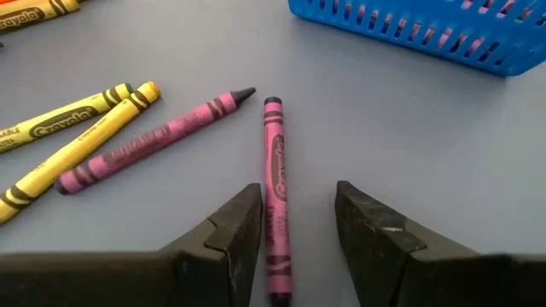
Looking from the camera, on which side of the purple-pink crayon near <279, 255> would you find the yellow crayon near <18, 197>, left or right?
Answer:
Left
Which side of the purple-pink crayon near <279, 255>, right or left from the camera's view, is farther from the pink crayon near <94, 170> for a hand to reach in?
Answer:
Right
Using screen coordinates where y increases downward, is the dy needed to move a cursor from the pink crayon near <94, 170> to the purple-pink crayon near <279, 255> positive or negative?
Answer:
Positive
